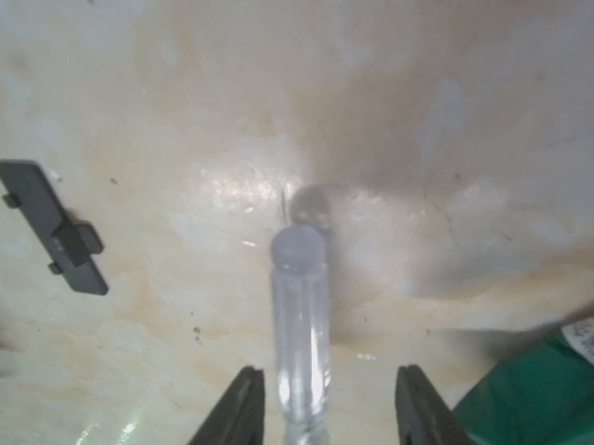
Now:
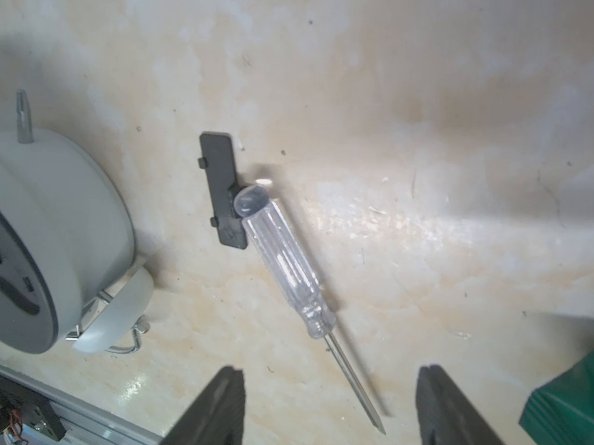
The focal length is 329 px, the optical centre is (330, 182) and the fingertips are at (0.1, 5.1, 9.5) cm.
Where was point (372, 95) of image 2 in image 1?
[205, 104]
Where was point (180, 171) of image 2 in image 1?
out of view
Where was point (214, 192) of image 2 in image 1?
[42, 235]
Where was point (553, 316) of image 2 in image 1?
[457, 331]
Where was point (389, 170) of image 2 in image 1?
[251, 195]
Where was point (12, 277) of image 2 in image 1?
out of view
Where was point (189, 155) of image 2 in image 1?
out of view
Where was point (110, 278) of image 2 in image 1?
out of view
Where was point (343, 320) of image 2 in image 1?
[242, 354]
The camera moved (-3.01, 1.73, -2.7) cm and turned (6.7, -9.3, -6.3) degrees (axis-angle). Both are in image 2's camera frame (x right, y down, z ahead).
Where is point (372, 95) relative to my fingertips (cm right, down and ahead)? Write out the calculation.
In image 1: (205, 104)
Lens distortion: small
Corrected for the turn = (205, 104) rotated by (-6.7, 9.3, 6.3) degrees = (272, 137)
Shift in x = 272 - 372 = -100 px
Pixels from centre = 272 - 330 = -58 px
Depth = (focal length * move right - pixels from centre * move ahead) / shift = (329 * (-3.01) - (-58) * (-2.7)) / (-100) = (-990.29 - 156.6) / (-100) = -1146.89 / (-100) = 11.5 cm
Right of the camera: about 1.5 cm
Down from the camera: about -2.8 cm
From the fingertips = (right, down, depth) - fingertips = (1.5, -2.8, 11.5) - (0.1, 5.1, 9.5) = (1.4, -7.9, 2.0) cm
Between the fingers? no
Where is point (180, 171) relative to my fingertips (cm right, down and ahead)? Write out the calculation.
In image 1: out of view, so can't triangulate
Depth by eye: about 16.5 cm
Right of the camera = (x - centre x) * depth / focal length = (180 - 330) * 16.5 / 329 = -7.5 cm
Down from the camera = (y - centre y) * depth / focal length = (171 - 182) * 16.5 / 329 = -0.6 cm
From the fingertips = (right, down, depth) - fingertips = (-7.5, -0.6, 16.5) - (0.1, 5.1, 9.5) = (-7.6, -5.7, 7.0) cm
Between the fingers? no
